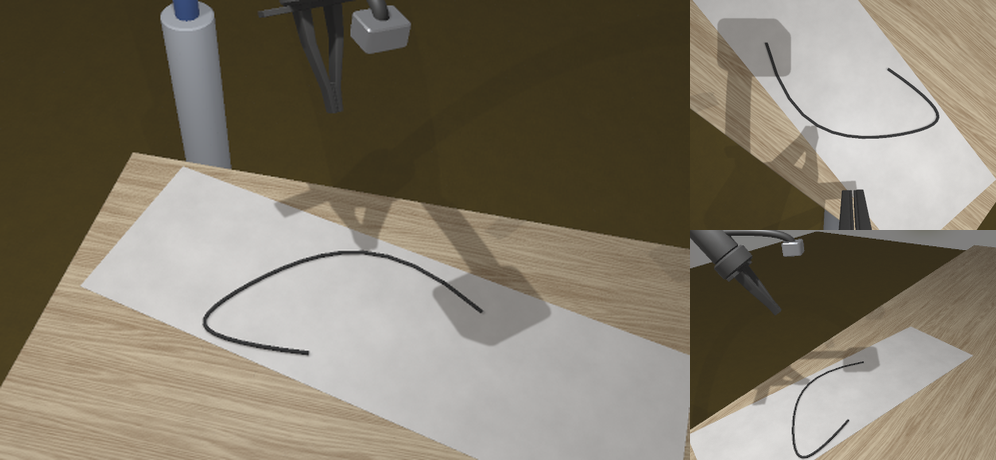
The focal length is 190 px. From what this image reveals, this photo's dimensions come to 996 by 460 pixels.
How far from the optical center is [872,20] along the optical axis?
33.9 cm

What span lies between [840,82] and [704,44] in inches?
9.28

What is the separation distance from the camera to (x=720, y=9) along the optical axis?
320 millimetres

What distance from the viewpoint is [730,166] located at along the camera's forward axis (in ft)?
3.83

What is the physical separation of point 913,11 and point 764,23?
267 mm

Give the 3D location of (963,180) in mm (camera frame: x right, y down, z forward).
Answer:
(224, 121, 347)

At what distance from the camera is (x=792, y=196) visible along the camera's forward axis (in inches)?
46.90

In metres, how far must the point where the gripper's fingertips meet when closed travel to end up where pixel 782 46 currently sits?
0.29

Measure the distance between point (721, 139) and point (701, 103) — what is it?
1.00 metres

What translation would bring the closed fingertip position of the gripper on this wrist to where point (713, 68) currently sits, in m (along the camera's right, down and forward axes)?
(-0.224, -0.127, 0.208)

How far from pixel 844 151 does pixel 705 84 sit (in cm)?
26.0

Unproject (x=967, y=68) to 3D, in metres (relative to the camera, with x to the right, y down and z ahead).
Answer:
(0.234, -0.087, 0.352)

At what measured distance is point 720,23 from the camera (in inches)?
12.58

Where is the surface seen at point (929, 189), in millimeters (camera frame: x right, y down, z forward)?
(158, 136, 342)

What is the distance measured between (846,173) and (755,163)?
103.0 centimetres

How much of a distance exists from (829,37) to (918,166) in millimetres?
281

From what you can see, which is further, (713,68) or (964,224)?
(964,224)

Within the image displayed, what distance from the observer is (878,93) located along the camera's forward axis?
1.108ft

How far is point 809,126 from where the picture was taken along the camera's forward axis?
32.8 cm

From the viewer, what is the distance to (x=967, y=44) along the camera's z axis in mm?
352

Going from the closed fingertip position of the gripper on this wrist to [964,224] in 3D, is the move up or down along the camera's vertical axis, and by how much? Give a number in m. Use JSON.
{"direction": "down", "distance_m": 0.154}

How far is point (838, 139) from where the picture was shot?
13.04 inches
